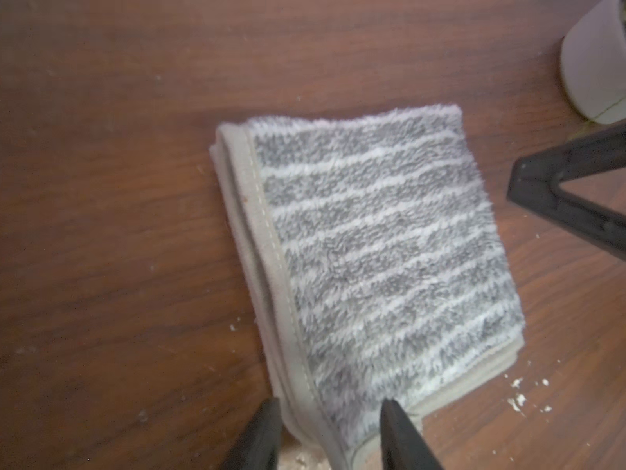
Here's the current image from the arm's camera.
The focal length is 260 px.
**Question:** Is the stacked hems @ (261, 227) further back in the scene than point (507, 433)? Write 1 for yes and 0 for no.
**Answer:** 0

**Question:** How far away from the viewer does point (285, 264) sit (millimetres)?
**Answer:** About 107 millimetres.

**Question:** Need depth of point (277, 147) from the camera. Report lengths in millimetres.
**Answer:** Roughly 110 millimetres.

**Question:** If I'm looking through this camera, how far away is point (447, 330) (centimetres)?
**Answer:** Depth: 12.4 centimetres.

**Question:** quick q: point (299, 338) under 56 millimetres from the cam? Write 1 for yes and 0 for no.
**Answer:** 0

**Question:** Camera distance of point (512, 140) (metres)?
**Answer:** 0.187 metres or so.

